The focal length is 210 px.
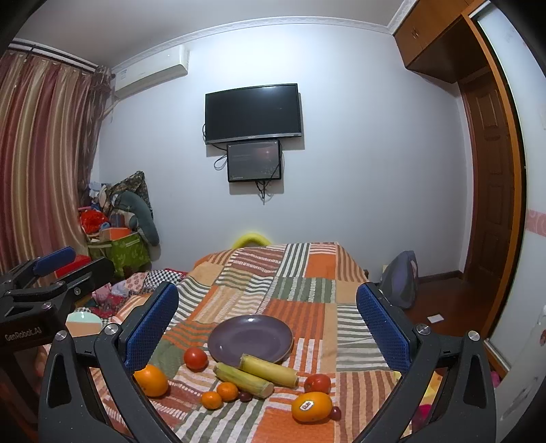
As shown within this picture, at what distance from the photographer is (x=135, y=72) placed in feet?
4.371

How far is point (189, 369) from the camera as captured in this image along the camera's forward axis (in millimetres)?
336

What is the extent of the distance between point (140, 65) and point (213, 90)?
35.42 inches

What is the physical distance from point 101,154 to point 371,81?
9.032 feet

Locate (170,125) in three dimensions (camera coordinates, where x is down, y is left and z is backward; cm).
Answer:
(-88.0, 85.1, -156.3)

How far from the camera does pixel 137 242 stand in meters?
1.577

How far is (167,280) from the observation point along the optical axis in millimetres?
1042

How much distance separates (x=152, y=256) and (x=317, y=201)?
1585 mm

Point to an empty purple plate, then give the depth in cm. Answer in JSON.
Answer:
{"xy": [251, 337], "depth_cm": 45.4}

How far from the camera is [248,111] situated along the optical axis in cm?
141.1

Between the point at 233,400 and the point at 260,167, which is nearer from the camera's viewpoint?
the point at 233,400

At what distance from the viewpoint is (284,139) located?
1.495m

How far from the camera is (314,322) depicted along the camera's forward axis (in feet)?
1.632

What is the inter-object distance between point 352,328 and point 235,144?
1.401m

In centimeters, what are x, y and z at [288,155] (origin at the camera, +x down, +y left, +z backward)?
(-53.0, -16.3, -151.4)

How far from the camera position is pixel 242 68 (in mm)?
1404

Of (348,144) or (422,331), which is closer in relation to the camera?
(422,331)

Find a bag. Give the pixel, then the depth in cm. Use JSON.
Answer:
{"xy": [401, 279], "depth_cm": 130.2}

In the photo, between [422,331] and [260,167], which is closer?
[422,331]
